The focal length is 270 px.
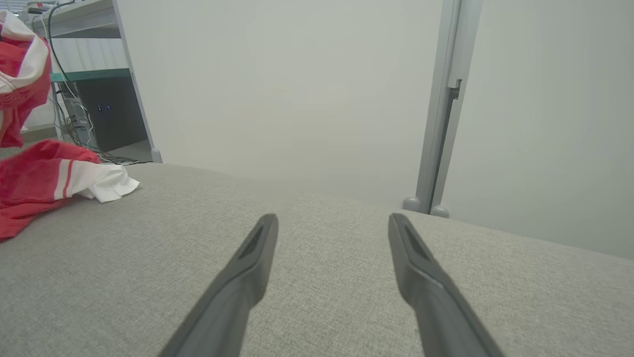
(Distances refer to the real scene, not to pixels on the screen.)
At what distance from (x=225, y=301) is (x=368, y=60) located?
61.8 cm

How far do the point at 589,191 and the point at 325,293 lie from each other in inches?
21.85

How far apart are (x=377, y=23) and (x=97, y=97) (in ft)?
5.44

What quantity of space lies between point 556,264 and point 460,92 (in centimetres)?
38.0

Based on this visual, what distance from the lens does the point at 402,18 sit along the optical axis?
0.54 meters

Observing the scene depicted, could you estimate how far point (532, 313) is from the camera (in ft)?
0.58

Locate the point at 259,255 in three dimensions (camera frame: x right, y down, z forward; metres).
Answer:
(-0.018, 0.024, 0.083)

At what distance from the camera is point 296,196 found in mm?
377

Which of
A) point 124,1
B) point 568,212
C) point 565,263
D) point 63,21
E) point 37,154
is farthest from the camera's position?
point 63,21

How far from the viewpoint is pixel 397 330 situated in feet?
0.55

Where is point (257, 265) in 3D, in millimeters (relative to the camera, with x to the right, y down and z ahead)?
(-18, 26, 81)

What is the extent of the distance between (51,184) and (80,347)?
28.2cm

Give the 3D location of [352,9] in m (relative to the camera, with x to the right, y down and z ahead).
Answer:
(0.073, -0.349, 0.582)

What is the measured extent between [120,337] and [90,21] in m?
1.43

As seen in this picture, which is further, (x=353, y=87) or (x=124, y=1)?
(x=124, y=1)

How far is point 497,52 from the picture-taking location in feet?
1.55

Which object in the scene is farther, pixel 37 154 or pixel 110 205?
pixel 37 154

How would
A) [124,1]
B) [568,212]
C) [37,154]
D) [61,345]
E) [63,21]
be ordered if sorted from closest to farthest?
[61,345]
[37,154]
[568,212]
[124,1]
[63,21]

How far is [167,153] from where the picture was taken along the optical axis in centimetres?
106.1

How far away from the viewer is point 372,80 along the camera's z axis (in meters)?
0.61

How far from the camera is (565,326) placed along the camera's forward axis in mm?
167

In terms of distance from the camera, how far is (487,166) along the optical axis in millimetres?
539

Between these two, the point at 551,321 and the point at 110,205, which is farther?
the point at 110,205
